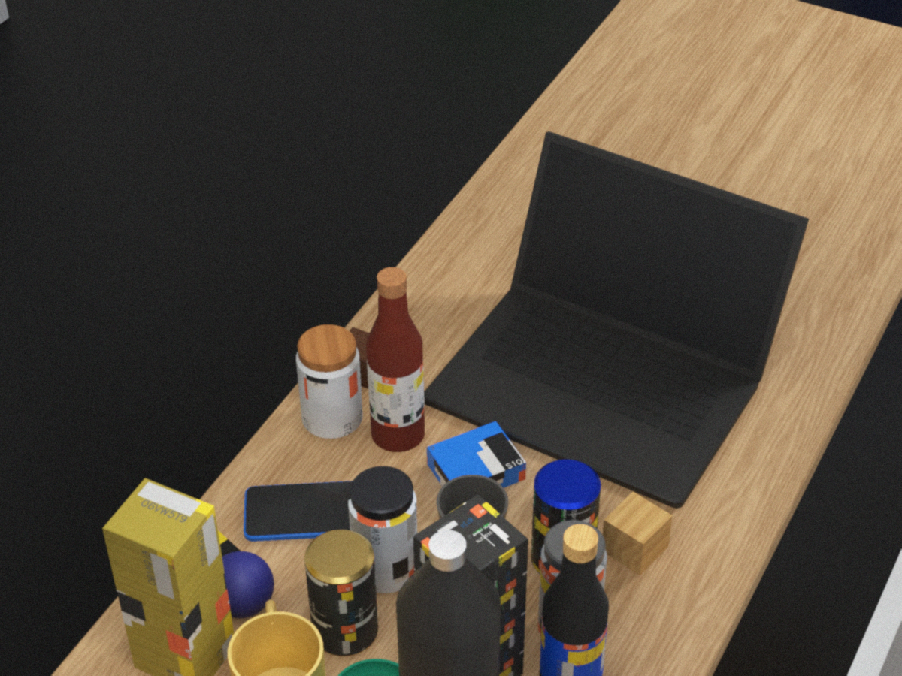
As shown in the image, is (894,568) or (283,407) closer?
(894,568)

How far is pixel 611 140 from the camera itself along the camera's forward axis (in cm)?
226.2

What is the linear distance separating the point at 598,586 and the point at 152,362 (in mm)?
1681

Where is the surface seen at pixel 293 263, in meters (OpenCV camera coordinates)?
(-0.303, -0.144, 3.228)

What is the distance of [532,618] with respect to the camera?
168.2 centimetres

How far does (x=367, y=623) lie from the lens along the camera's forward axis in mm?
1625

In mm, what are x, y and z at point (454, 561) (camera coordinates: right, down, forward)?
(3, 179, 1344)

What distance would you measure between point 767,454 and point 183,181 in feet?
6.116

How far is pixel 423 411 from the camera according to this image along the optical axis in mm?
1837

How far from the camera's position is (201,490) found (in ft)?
9.206

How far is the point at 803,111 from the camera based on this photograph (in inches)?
90.86

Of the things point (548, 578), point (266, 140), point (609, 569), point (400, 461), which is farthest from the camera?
point (266, 140)

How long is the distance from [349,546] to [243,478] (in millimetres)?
265

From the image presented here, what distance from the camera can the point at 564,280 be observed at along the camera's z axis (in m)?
1.991

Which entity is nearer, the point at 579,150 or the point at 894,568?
the point at 894,568

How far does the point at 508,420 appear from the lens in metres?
1.866

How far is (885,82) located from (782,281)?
62.3 centimetres
